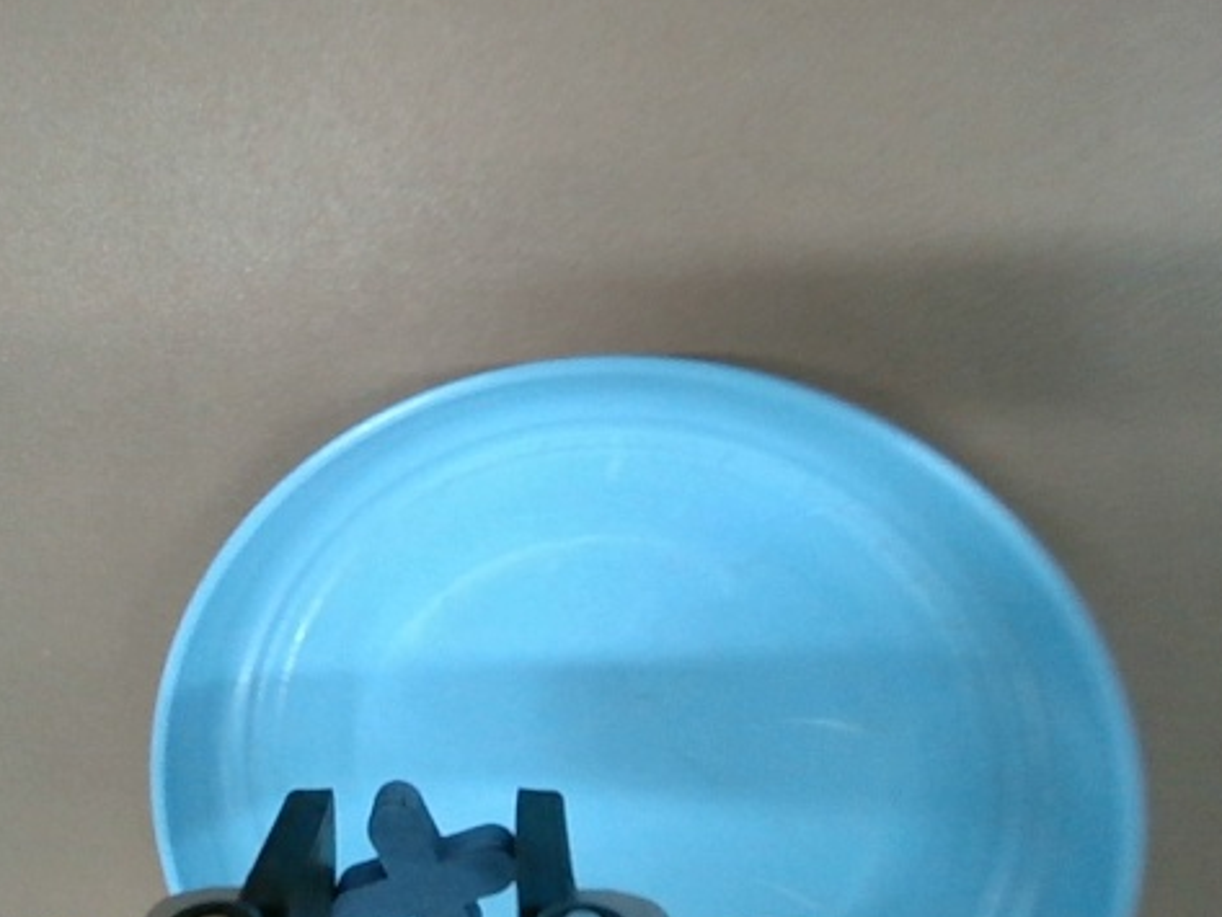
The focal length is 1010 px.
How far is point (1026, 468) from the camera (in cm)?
20.1
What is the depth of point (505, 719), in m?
0.226
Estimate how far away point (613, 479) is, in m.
0.208
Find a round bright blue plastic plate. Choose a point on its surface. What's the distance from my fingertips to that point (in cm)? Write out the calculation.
Where the fingertips would meet: pixel (420, 885), depth ≈ 16.4 cm
Round bright blue plastic plate: pixel (685, 597), depth ≈ 21.3 cm
Ahead = object depth − fingertip depth = 21.3 − 16.4 = 4.9 cm
Right of the fingertips ≈ 5.3 cm
Down from the fingertips ≈ -4.3 cm
Distance = √(ahead² + right² + down²) = √(4.9² + 5.3² + (-4.3)²) = 8.4 cm
